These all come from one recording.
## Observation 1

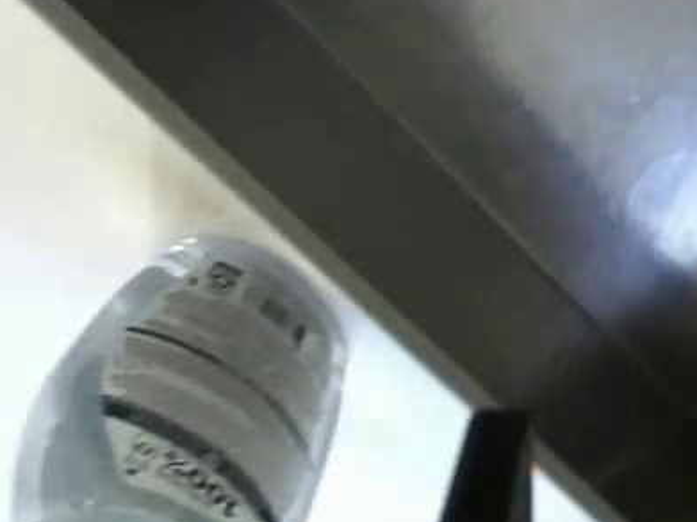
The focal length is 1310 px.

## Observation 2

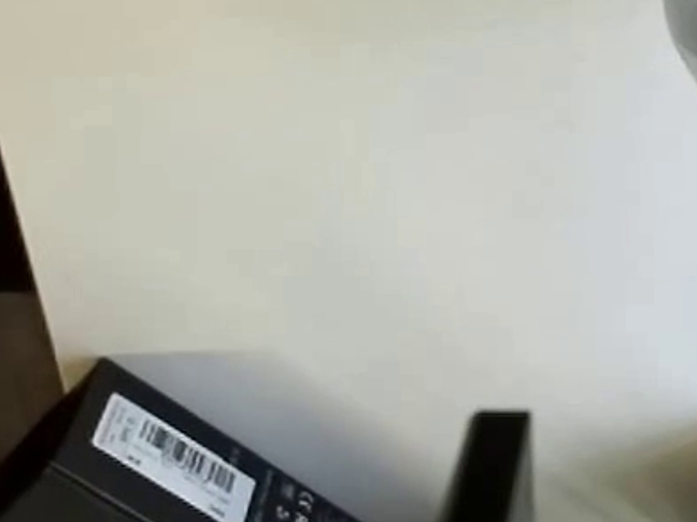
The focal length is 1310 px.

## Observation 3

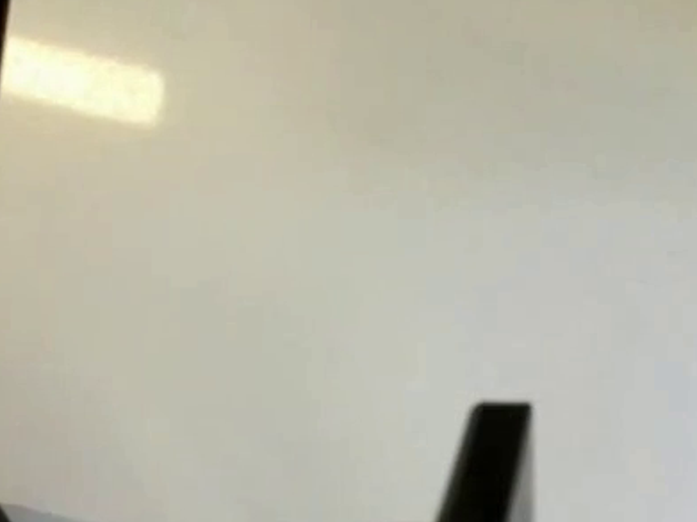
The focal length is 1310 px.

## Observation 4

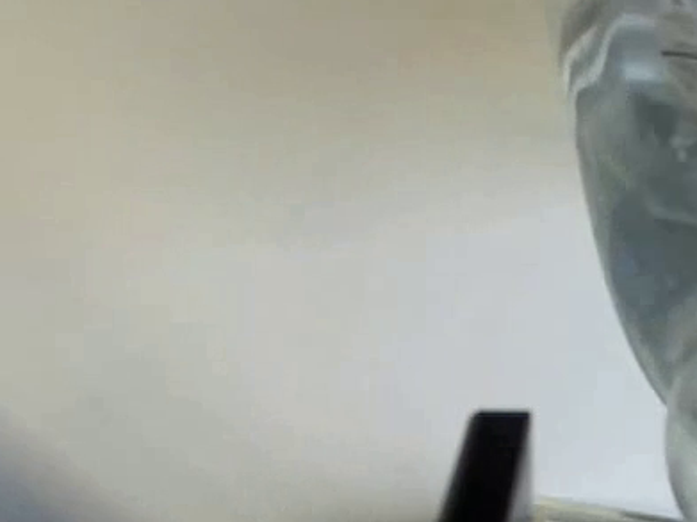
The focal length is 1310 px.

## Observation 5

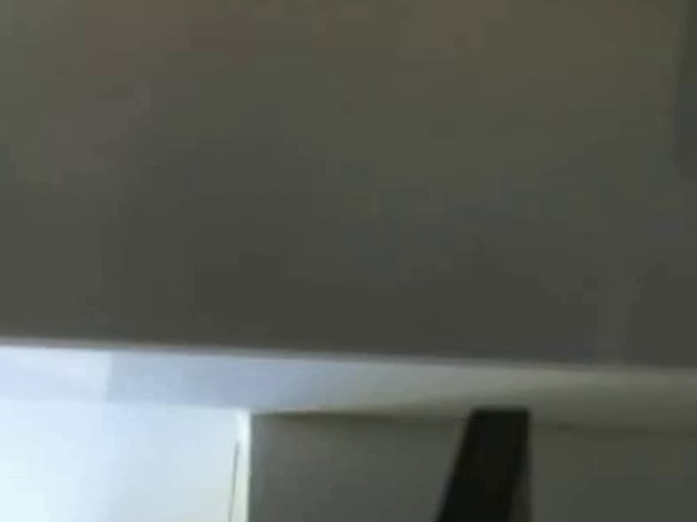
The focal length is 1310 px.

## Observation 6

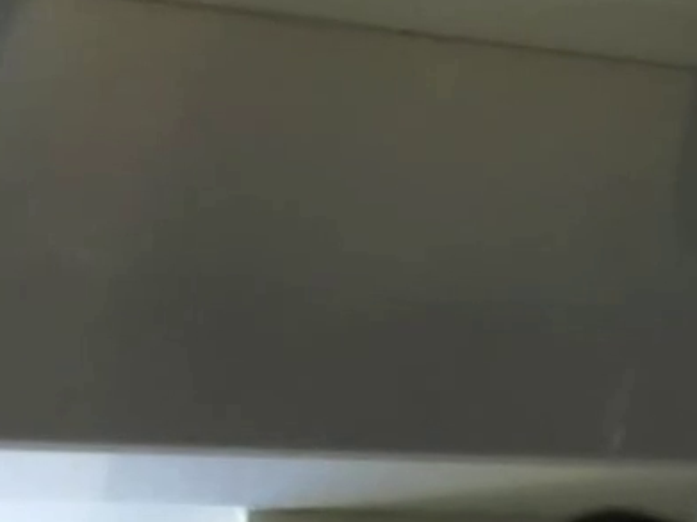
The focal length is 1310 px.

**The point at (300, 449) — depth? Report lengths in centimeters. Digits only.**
22.3

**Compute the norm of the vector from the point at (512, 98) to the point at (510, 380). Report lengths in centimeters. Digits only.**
6.8

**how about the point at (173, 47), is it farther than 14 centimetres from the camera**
Yep

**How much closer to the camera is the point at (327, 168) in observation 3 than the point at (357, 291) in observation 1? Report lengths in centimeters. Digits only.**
12.5

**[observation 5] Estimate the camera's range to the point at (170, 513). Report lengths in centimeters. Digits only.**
28.5

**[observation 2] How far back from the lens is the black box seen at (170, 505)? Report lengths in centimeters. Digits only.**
49.8

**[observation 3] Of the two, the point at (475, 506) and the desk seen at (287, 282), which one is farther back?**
desk seen at (287, 282)

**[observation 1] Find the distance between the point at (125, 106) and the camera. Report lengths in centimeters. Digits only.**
47.2

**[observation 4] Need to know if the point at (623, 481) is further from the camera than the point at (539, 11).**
Yep

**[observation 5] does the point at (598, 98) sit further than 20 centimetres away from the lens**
Yep

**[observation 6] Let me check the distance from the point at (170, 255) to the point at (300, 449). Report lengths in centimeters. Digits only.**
4.4

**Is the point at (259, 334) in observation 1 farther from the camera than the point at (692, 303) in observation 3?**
Yep

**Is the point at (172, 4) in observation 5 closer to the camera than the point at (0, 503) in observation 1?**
Yep

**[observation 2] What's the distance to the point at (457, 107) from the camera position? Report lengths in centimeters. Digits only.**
45.6

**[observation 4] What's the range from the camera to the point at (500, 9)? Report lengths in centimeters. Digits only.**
35.2

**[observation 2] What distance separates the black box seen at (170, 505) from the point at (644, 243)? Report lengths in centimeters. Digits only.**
19.8

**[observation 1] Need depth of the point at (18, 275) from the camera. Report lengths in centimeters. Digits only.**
51.4

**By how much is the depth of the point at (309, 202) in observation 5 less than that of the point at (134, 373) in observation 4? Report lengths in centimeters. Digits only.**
17.2

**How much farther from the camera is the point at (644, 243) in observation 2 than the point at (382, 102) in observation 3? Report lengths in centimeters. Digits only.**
11.2

